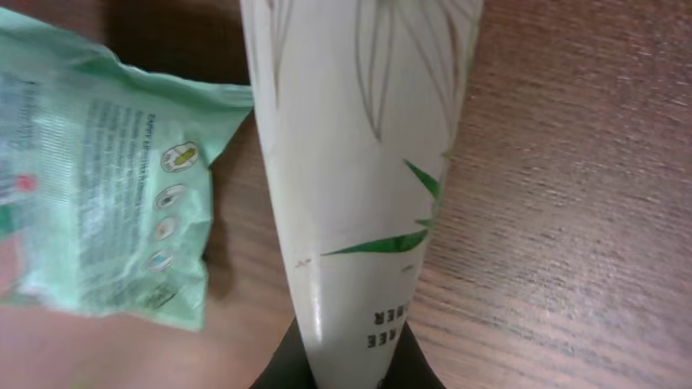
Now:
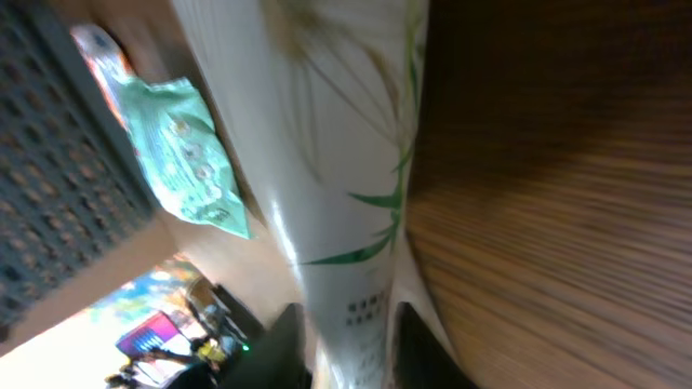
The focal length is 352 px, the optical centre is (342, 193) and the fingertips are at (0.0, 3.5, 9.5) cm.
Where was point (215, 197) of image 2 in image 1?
[158, 269]
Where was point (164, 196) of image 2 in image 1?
[67, 276]
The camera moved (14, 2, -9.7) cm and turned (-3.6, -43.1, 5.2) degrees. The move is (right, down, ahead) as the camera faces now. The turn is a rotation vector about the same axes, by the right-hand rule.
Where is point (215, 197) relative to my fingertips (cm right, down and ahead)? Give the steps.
In image 1: (158, 269)
Lens distortion: small
Corrected for the turn = (158, 269) rotated by (3.6, 43.1, -5.2) degrees = (446, 243)
Disparity in x = 446 - 215 = 231 px
Pixels from centre = 446 - 342 = 104 px
Depth = (focal length × move right - pixels from centre × move ahead) / disparity = (352 × 14 - 104 × (-9.7)) / 231 = (4928 - (-1008.8)) / 231 = 5936.8 / 231 = 25.7 cm
Right of the camera = (x - centre x) × depth / focal length = (215 - 342) × 25.7 / 352 = -9.3 cm
Down from the camera = (y - centre y) × depth / focal length = (197 - 193) × 25.7 / 352 = 0.3 cm
From the fingertips = (right, down, depth) - fingertips = (-9.3, 0.3, 25.7) - (0.0, 3.5, 9.5) = (-9.3, -3.2, 16.2) cm
Would the fingertips close on that exact spot? no
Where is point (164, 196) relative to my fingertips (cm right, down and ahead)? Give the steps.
In image 1: (67, 276)
Lens distortion: small
Corrected for the turn = (67, 276) rotated by (3.6, 43.1, -5.2) degrees = (380, 246)
Disparity in x = 380 - 164 = 216 px
Pixels from centre = 380 - 342 = 38 px
Depth = (focal length × move right - pixels from centre × move ahead) / disparity = (352 × 14 - 38 × (-9.7)) / 216 = (4928 - (-368.6)) / 216 = 5296.6 / 216 = 24.5 cm
Right of the camera = (x - centre x) × depth / focal length = (164 - 342) × 24.5 / 352 = -12.4 cm
Down from the camera = (y - centre y) × depth / focal length = (196 - 193) × 24.5 / 352 = 0.2 cm
From the fingertips = (right, down, depth) - fingertips = (-12.4, 0.2, 24.5) - (0.0, 3.5, 9.5) = (-12.4, -3.3, 15.0) cm
Would the fingertips close on that exact spot? no
